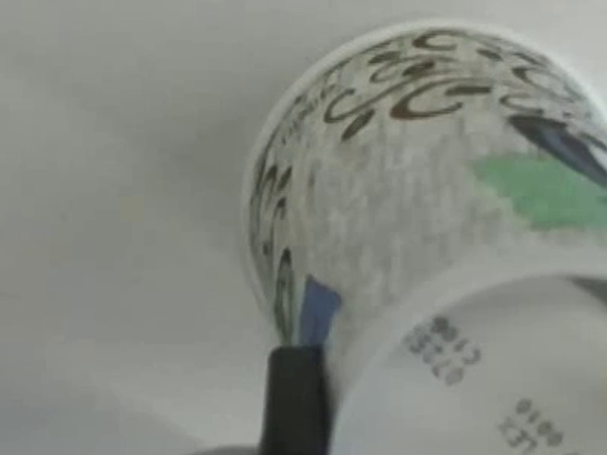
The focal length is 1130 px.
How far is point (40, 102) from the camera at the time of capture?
0.826 feet

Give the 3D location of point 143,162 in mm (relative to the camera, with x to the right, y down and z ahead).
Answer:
(-36, -15, 256)

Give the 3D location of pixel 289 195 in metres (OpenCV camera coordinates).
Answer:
(-0.003, -0.006, 0.216)

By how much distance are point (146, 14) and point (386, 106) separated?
0.065 m

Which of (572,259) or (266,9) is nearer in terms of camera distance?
(572,259)

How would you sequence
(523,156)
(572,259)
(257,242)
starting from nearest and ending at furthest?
(572,259) < (523,156) < (257,242)

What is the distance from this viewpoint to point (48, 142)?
25.5cm

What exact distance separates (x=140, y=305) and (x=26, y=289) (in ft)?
0.088

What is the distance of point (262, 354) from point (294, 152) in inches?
2.58

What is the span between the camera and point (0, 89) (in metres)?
0.251

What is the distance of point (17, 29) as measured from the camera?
0.246 metres

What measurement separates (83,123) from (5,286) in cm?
4.5

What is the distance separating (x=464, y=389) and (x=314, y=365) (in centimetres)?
2.2

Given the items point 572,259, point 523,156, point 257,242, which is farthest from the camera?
point 257,242

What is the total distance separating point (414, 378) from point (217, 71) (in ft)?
0.373

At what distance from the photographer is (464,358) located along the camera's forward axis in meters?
0.155

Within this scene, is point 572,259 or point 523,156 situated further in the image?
point 523,156

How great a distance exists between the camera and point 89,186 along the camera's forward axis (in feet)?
0.848

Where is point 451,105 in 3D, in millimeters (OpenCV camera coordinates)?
(26, -21, 198)

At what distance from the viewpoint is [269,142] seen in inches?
9.86

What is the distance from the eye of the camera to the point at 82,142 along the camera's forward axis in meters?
0.255

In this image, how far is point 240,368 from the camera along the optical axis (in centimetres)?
27.4

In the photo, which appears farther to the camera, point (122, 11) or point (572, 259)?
point (122, 11)
